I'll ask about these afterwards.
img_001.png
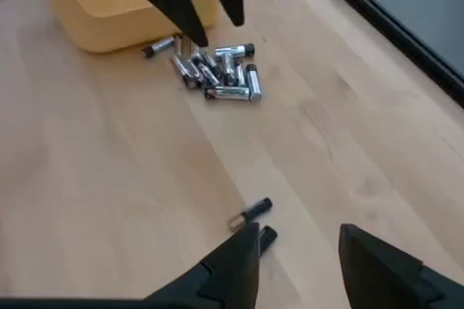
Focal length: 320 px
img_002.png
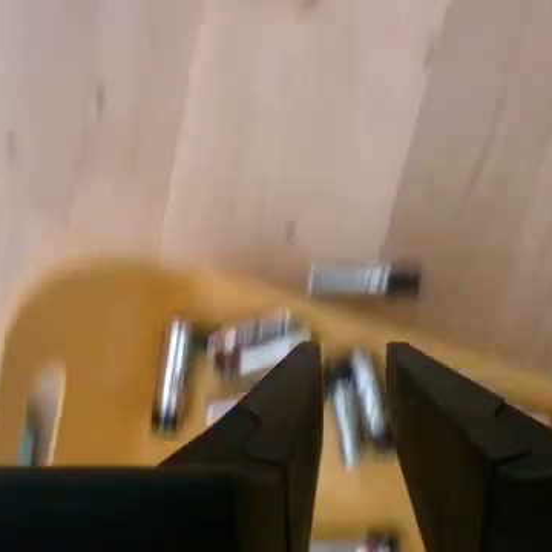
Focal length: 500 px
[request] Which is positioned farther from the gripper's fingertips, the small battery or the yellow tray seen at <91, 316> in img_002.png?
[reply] The yellow tray
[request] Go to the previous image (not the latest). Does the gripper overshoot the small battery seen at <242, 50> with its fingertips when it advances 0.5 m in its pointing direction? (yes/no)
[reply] Yes
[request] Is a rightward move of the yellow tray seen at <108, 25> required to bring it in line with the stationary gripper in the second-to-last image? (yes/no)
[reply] Yes
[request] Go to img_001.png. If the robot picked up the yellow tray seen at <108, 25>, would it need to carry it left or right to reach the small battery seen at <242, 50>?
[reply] Right
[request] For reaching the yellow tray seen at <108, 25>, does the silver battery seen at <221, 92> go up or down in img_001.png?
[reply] Up
